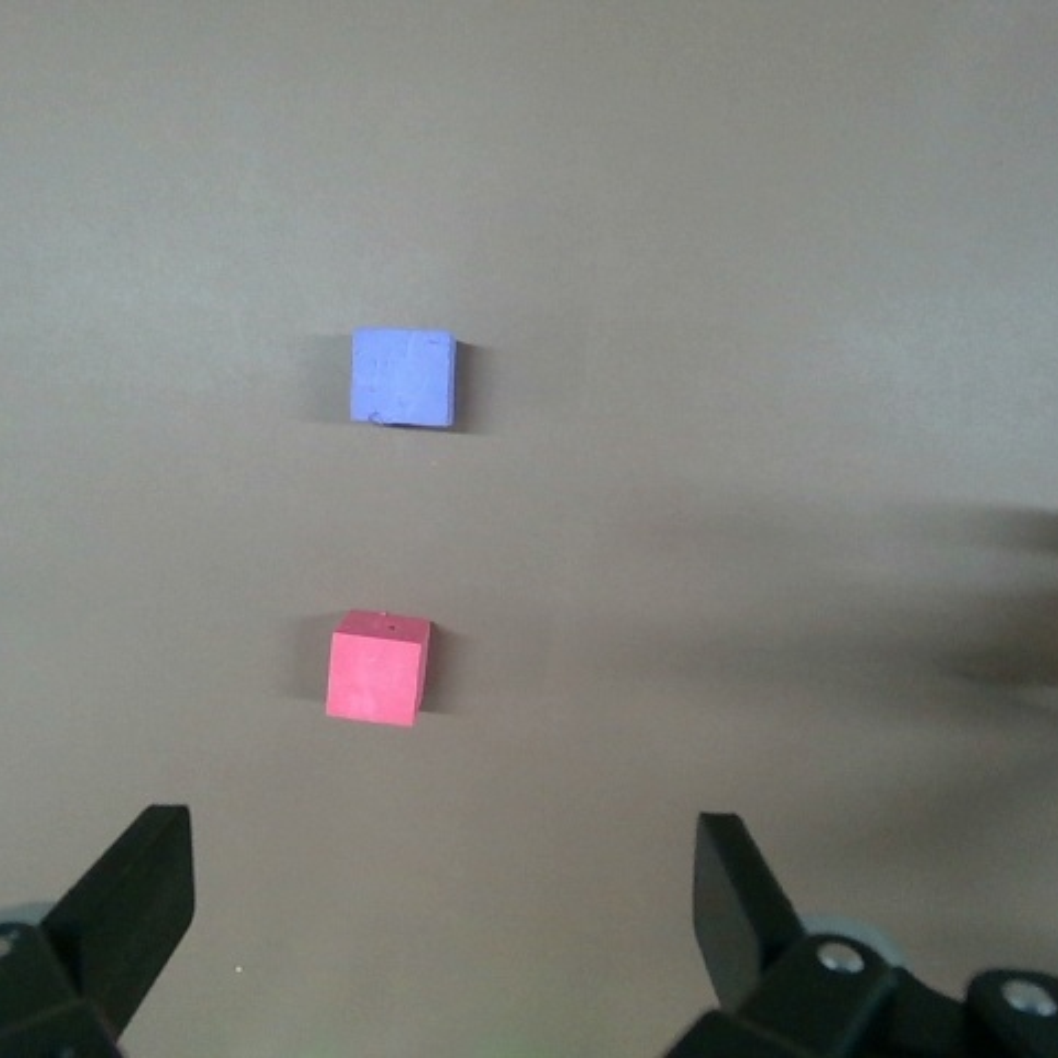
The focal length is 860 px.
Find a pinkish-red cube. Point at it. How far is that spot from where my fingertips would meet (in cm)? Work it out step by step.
Where the fingertips would meet: at (444, 861), depth ≈ 16.4 cm
Pinkish-red cube: at (375, 649), depth ≈ 56.5 cm
Forward = object depth - fingertip depth = 56.5 - 16.4 = 40.1 cm
Right of the fingertips ≈ -7.1 cm
Down from the fingertips ≈ 1.1 cm
Total distance = sqrt(forward^2 + right^2 + down^2) = sqrt(40.1^2 + (-7.1)^2 + 1.1^2) = 40.7 cm
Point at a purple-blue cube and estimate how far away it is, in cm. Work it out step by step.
Pixel: (406, 369)
Edge pixels: (354, 375), (453, 379)
Size in the image = sqrt((453 - 354)^2 + (379 - 375)^2) = 99 px
Physical size ≈ 6.2 cm
Distance from the camera = focal length * physical size / size in the image = 860 * 6.2 / 99 = 53.9 cm
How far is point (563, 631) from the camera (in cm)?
62.2
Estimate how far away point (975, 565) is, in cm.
60.9
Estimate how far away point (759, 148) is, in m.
0.566
